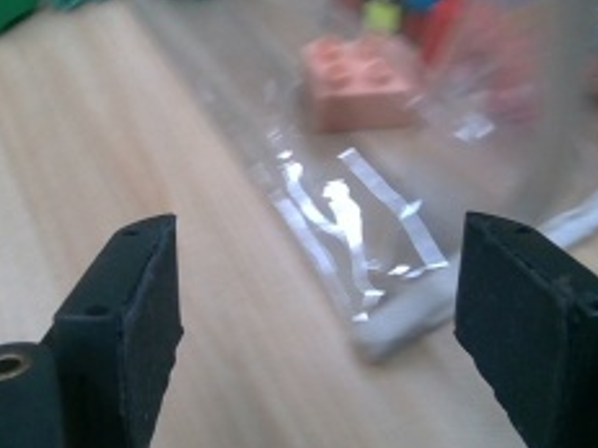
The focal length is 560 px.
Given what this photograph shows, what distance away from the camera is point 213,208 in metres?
0.197

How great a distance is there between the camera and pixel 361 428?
6.19 inches

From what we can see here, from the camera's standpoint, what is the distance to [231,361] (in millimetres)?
165

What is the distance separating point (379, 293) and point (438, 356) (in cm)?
2.6

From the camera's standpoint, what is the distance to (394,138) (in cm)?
22.4

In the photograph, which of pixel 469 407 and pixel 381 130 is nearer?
pixel 469 407

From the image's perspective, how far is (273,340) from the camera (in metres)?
0.170

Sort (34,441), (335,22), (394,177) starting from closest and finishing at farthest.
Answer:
(34,441) → (394,177) → (335,22)

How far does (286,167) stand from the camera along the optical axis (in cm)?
21.1

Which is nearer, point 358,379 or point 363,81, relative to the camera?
point 358,379

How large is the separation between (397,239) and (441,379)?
0.163ft

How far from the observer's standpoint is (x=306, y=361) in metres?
0.167

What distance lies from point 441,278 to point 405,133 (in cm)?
8.3

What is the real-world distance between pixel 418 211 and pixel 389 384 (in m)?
0.066

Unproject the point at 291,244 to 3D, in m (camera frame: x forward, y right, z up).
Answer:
(0.191, -0.003, -0.007)

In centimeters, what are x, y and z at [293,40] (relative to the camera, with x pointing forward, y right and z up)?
(25.6, -0.3, 8.4)

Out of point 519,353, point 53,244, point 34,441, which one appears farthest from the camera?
point 53,244

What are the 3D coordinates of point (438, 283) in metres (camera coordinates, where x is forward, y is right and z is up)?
(0.160, 0.039, -0.017)

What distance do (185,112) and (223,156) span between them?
28mm

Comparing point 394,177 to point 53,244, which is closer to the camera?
point 53,244

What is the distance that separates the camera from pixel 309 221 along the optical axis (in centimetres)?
19.7

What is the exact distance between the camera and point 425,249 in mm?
194

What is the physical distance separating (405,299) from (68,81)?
16.4cm
